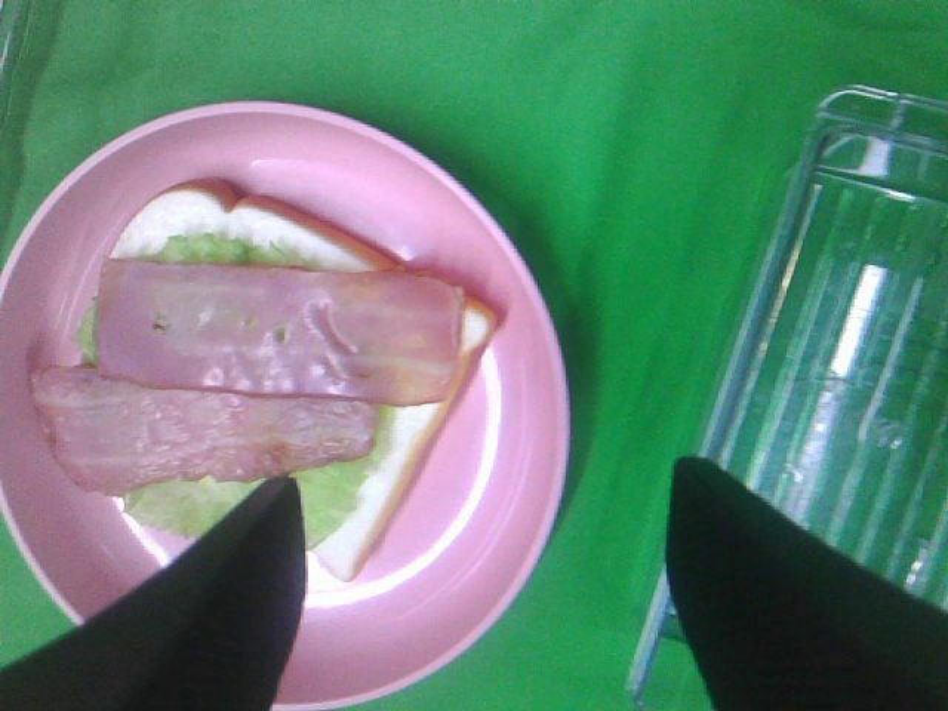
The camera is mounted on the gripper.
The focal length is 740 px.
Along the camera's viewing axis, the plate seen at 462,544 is 10.7 inches out.
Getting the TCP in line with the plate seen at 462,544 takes 0.1 inches to the left and 3.9 inches down.
